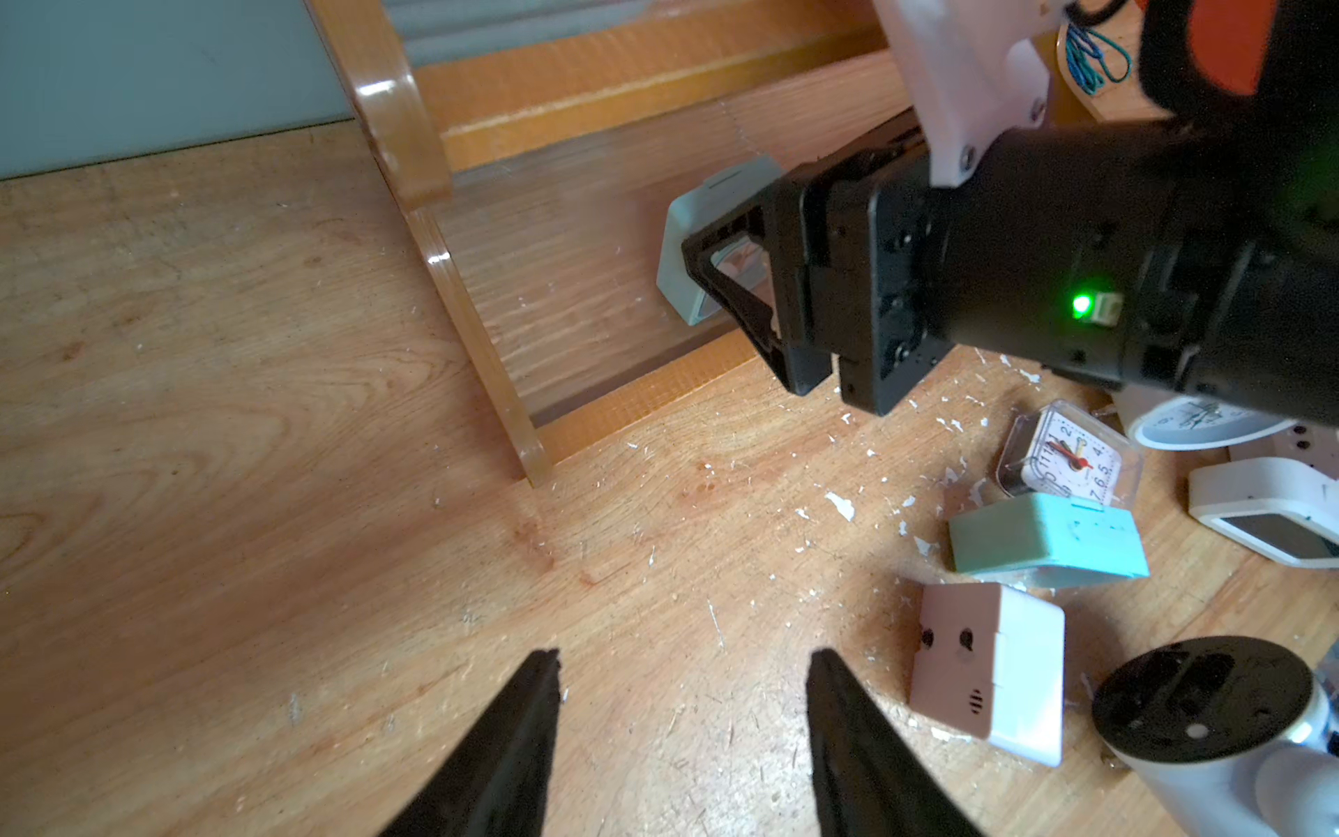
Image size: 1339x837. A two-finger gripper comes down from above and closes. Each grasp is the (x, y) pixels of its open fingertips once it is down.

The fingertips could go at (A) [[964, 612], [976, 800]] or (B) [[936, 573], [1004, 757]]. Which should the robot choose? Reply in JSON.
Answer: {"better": "B", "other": "finger_hits_object"}

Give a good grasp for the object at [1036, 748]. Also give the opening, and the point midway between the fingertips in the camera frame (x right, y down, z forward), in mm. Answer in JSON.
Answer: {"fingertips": [[971, 566], [982, 764]], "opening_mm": 79, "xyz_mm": [142, 113, 222]}

